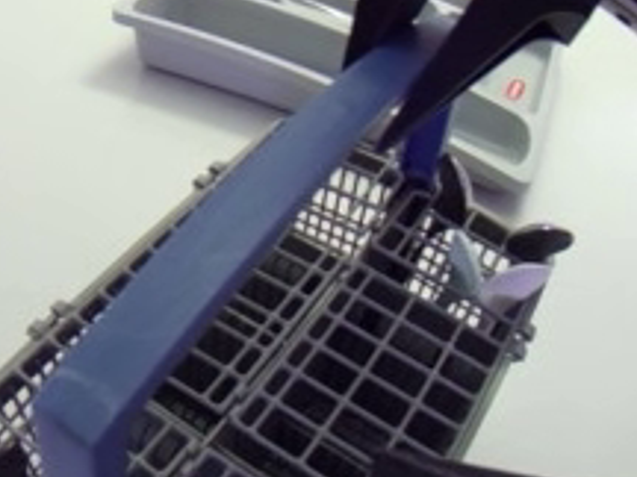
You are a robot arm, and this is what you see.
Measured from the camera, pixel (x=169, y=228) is 268 mm away.
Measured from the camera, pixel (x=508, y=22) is 182 mm away.
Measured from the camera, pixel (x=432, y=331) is 250 mm away.
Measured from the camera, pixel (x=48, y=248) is 405 mm away.
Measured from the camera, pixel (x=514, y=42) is 194 mm away.
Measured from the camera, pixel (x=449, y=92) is 194 mm away.
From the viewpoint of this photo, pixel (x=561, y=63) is 684 mm away.
